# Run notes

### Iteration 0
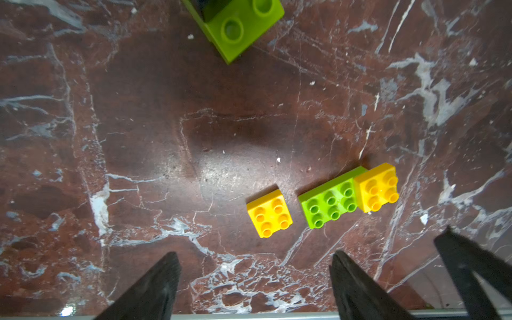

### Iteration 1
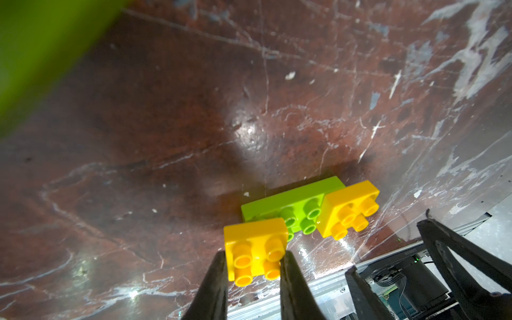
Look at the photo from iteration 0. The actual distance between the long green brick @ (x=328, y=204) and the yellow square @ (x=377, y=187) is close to 4.2 centimetres.
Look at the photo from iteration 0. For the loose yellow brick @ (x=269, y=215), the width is 3.2 centimetres.
